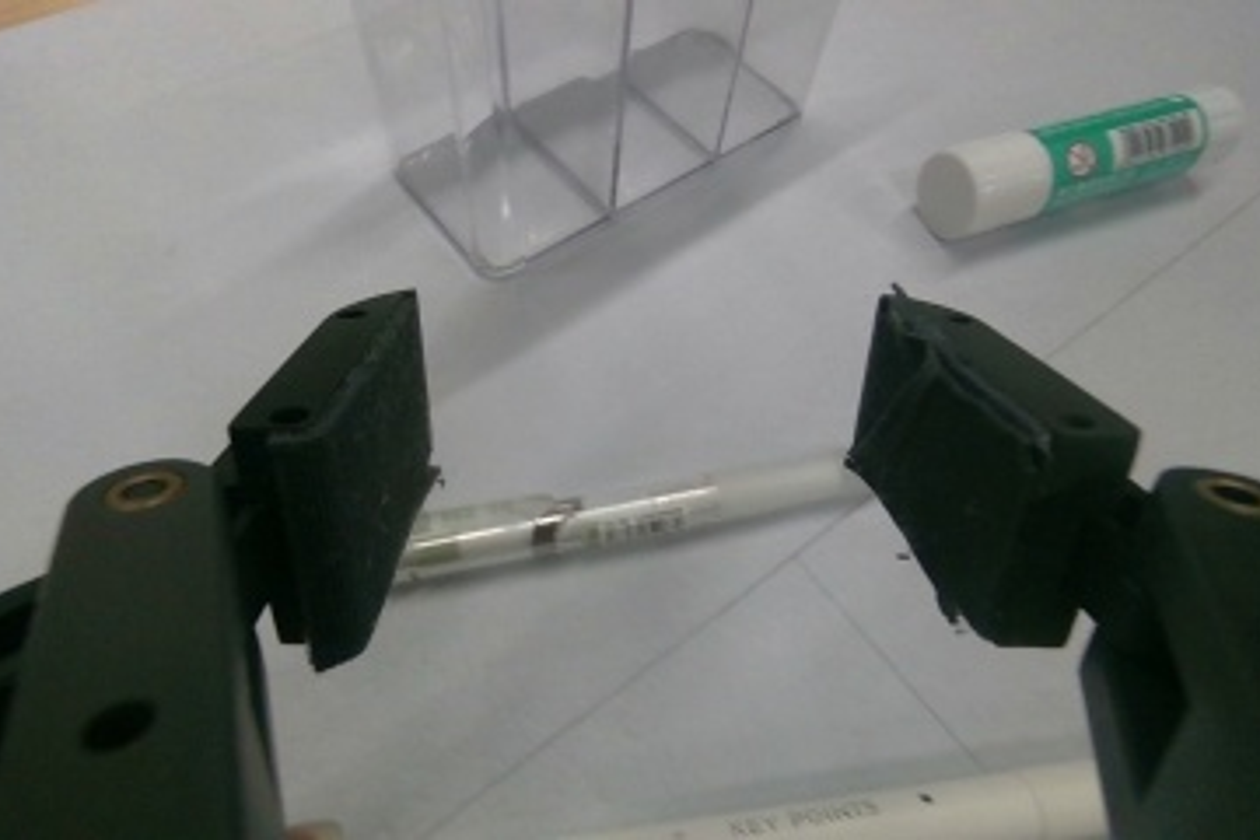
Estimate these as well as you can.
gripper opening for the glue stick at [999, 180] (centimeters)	2.3
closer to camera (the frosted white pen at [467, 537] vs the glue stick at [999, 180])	frosted white pen
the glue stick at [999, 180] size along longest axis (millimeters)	98
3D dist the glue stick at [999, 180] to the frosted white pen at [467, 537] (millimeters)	172
